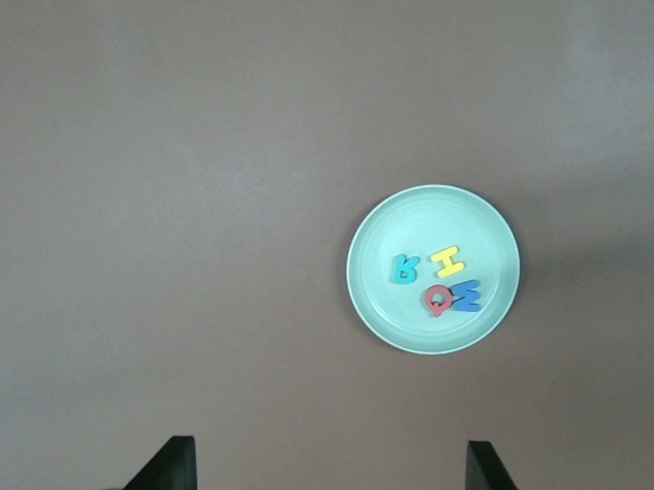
From the lens, the plate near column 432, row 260 is about 0.550 m away.
For alignment with the plate, the direction of travel is right.
From the hand camera's perspective, the plate is offset from the gripper centerline by 0.063 m up.
